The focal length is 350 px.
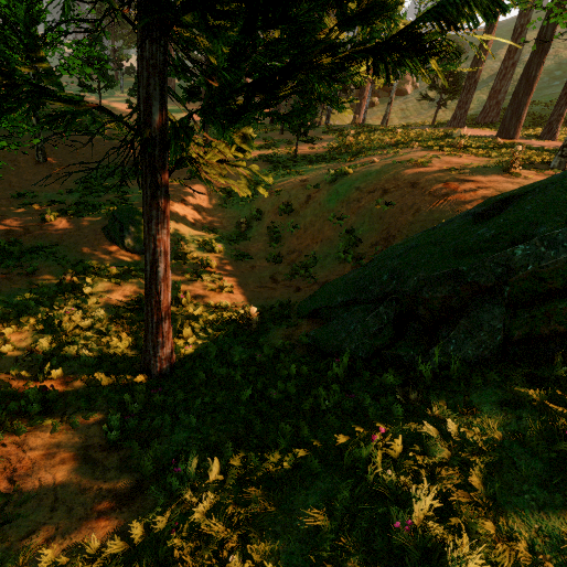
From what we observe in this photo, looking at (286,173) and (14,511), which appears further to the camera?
(286,173)

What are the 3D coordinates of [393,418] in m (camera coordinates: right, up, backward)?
(1.39, -1.71, -4.54)

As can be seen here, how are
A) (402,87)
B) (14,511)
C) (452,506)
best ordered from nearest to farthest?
(452,506) → (14,511) → (402,87)

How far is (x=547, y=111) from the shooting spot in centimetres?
2833

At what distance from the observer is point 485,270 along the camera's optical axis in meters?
4.57

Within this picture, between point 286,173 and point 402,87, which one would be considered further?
point 402,87

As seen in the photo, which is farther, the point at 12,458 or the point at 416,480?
the point at 12,458

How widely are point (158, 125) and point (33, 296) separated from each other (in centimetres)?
586

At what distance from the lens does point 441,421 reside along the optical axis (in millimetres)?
4336

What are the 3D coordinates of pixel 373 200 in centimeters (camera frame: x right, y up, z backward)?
(280, 261, -1102)

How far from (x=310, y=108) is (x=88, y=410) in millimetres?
6082

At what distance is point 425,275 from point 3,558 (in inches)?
242

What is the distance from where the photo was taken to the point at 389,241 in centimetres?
955

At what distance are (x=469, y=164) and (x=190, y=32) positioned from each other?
9.20m

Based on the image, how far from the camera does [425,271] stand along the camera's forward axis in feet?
17.3

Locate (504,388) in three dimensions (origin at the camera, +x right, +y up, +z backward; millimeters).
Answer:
(2763, -1312, -4477)

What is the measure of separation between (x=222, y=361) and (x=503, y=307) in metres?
5.27

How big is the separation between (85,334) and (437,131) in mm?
21488

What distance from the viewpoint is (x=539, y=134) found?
21004mm

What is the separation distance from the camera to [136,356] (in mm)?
7336

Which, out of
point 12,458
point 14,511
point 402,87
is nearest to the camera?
point 14,511

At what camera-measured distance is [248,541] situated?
3.59m

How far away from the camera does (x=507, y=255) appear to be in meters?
4.42
